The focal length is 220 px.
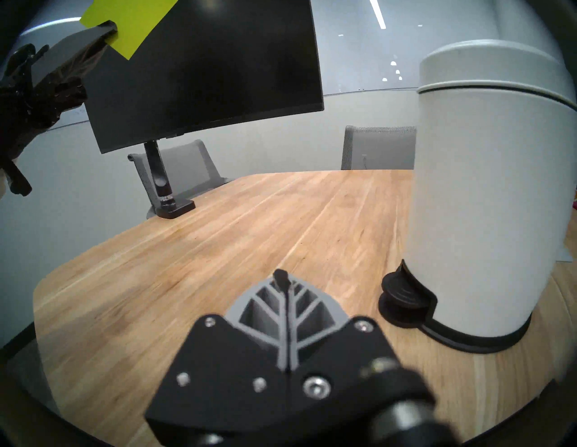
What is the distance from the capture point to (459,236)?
0.167m

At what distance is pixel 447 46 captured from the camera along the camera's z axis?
0.426ft

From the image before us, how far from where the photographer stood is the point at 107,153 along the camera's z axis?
1484 millimetres

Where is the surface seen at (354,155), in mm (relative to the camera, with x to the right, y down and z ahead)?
(336, -311, 1047)

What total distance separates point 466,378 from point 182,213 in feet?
2.291

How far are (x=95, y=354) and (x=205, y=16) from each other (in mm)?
591

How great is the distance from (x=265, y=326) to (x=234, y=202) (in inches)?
24.78

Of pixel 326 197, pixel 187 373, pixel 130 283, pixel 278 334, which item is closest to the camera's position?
pixel 187 373

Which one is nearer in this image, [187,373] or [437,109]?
[187,373]

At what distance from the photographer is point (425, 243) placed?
203mm

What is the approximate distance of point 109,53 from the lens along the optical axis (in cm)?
47.5

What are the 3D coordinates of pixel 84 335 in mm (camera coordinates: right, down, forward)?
(-276, 161, 239)

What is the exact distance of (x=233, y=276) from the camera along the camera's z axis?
0.340m

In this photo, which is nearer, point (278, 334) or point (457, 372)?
point (278, 334)

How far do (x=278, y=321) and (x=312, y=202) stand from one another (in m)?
0.541

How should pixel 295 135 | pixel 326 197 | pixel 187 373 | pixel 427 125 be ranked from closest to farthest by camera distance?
1. pixel 187 373
2. pixel 427 125
3. pixel 326 197
4. pixel 295 135

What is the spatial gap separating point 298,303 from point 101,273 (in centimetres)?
47.1

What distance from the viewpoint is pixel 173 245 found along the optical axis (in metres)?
0.463

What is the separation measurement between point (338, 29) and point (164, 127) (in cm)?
263.8

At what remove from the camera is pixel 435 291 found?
0.197 metres

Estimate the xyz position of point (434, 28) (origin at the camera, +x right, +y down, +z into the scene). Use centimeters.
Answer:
(151.0, -192.5, 170.2)

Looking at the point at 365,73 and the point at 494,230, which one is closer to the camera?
the point at 494,230

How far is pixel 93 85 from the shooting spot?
21.66 inches
